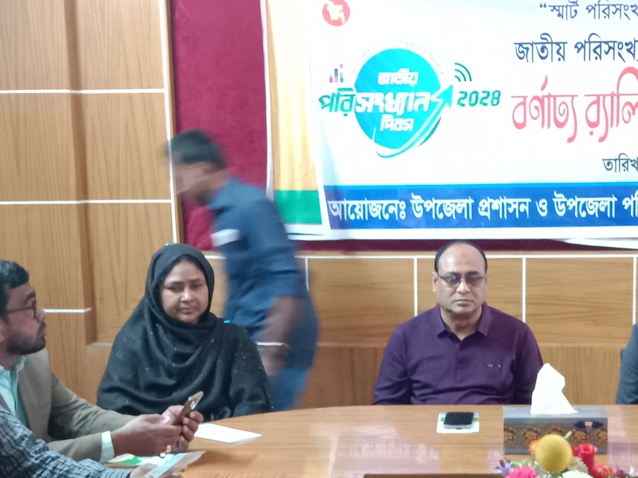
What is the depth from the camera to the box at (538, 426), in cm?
281.0
